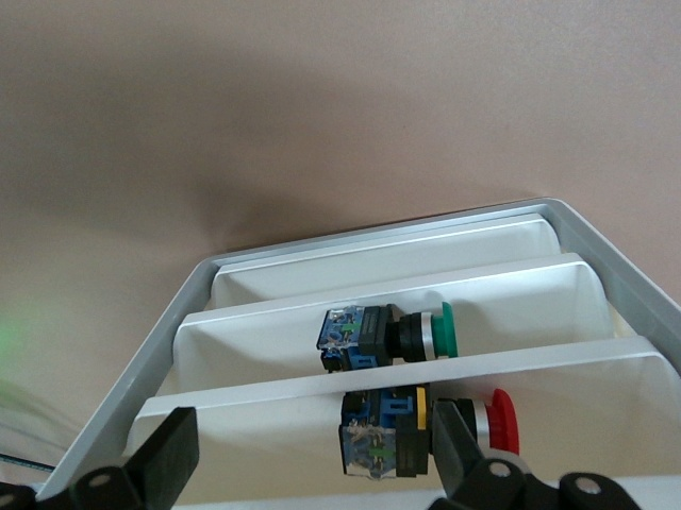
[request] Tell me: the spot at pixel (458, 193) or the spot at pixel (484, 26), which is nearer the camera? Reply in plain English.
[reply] The spot at pixel (484, 26) is in front.
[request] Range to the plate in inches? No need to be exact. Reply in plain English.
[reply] This photo doesn't show any plate.
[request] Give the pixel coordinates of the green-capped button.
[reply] (394, 335)
